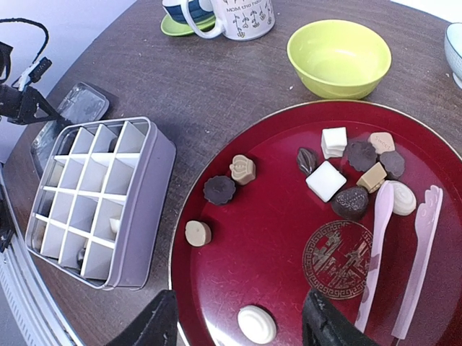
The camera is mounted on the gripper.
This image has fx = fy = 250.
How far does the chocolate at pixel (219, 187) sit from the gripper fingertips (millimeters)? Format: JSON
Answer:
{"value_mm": 141}
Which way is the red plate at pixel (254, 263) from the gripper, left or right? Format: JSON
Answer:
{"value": "right"}
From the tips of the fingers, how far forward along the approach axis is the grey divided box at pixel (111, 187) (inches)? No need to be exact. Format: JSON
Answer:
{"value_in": 6}
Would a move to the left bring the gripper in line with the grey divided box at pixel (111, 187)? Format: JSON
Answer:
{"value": true}
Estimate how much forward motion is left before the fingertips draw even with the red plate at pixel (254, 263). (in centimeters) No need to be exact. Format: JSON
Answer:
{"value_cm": 9}
